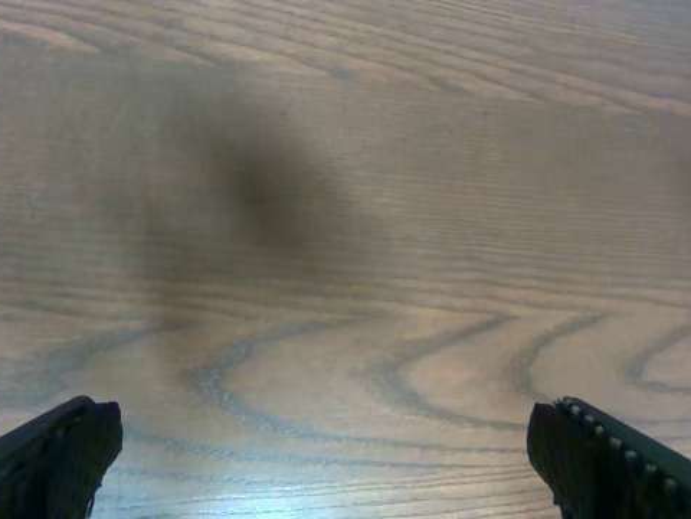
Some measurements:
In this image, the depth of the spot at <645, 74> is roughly 44.1 cm.
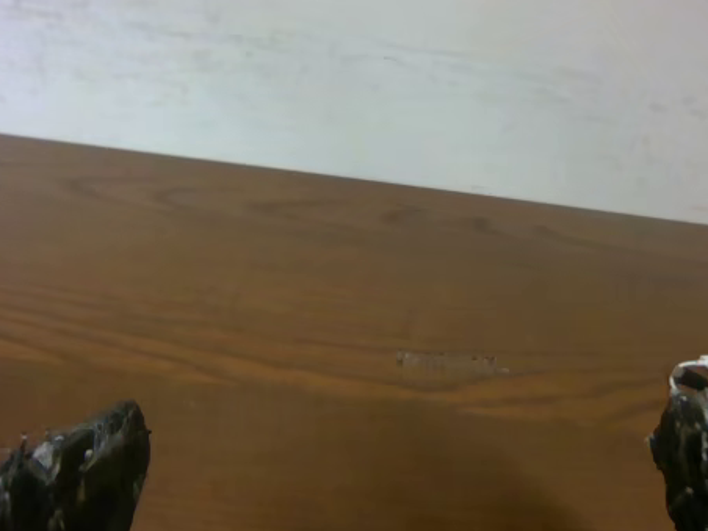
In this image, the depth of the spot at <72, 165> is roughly 57.4 cm.
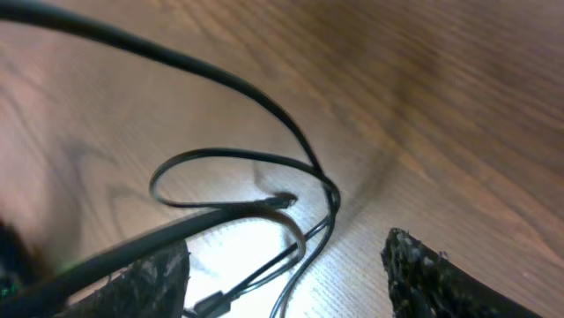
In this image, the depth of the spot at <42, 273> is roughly 37.6 cm.
